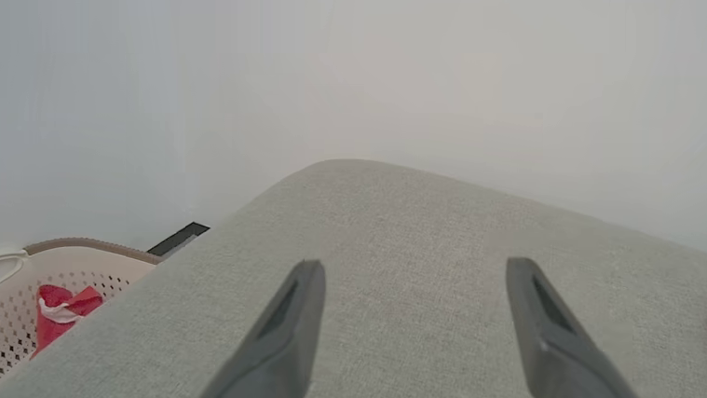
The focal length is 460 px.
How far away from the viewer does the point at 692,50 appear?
47.7 cm

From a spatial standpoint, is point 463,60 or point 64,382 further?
point 463,60

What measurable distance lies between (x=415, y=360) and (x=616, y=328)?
0.143 m

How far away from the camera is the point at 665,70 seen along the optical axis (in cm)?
49.7

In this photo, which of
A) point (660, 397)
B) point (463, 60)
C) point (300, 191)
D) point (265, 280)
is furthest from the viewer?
point (463, 60)

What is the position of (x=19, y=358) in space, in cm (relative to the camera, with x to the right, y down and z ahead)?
(-44.5, 21.4, 66.8)

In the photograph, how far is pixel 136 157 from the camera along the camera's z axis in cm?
80.7

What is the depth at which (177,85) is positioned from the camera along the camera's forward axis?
82.7 cm

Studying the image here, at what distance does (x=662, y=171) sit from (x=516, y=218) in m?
0.293

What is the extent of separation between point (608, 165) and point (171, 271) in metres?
0.532

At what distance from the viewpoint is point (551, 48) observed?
21.28 inches

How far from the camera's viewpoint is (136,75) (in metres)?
0.744

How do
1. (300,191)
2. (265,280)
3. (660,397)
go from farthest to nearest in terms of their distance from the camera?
(300,191), (265,280), (660,397)

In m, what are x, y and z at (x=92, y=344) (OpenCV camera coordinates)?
(-0.156, 0.088, 0.299)

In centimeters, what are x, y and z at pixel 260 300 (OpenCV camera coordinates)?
(-6.1, 6.8, 31.9)

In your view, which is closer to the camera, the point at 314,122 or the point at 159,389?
the point at 159,389

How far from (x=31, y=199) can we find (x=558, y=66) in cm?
70.8

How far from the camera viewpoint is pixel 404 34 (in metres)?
0.610

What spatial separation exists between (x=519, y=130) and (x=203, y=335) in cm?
47.8

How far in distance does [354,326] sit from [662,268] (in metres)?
0.267

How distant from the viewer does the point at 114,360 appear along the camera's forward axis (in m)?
0.287

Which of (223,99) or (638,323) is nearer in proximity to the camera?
(638,323)

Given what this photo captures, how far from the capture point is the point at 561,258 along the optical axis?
1.188ft
